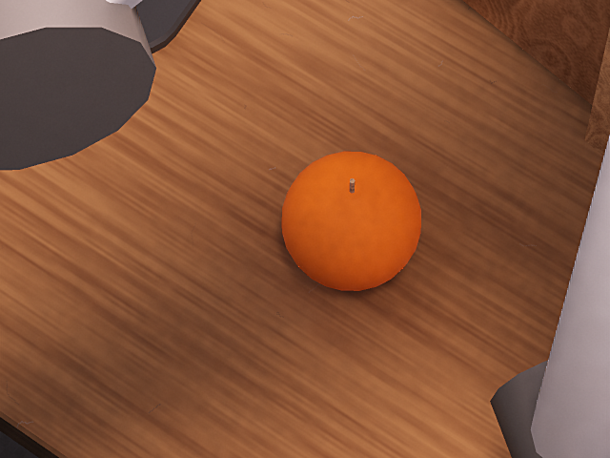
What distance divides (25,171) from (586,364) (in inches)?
17.07

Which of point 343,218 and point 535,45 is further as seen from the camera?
point 535,45

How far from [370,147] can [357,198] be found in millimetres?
89

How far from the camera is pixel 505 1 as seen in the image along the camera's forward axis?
3.529 feet

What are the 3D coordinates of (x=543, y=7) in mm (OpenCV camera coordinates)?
(119, -111, 1050)

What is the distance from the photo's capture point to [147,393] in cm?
102.1

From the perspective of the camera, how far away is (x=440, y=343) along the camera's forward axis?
1.031 metres

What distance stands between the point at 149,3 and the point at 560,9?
0.726 feet

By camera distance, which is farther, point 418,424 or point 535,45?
point 535,45

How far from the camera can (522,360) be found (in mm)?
1027

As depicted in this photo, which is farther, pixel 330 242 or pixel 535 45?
pixel 535 45

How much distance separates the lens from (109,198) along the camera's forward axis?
1.069 m

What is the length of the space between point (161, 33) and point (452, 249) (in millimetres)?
193

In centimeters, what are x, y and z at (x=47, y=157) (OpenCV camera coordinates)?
(-5.6, -1.5, 45.8)

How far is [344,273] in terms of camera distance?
100.4 centimetres

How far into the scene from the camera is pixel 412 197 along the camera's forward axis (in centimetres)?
101.3

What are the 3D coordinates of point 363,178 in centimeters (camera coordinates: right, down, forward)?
(2.8, -2.4, 100.2)

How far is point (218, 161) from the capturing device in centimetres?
107.8

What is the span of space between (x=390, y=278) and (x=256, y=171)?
0.101 meters

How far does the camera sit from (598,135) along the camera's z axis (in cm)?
106.6

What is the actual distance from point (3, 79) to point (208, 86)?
2.212 feet
